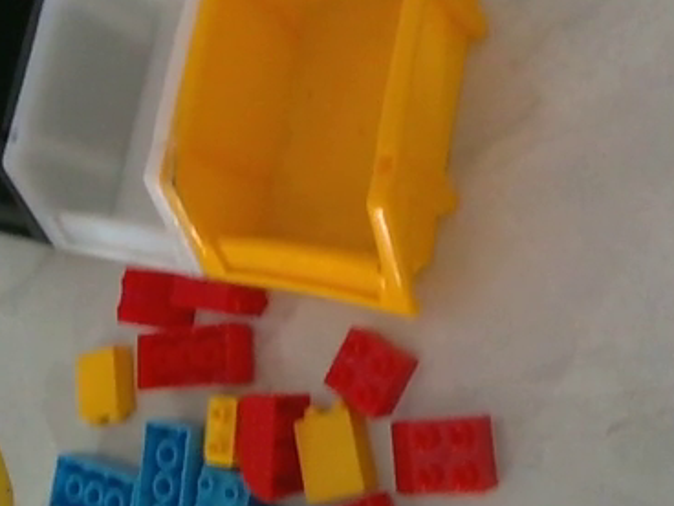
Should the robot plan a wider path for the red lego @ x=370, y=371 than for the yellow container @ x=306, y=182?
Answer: No
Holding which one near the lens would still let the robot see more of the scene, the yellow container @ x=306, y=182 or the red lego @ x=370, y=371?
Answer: The red lego
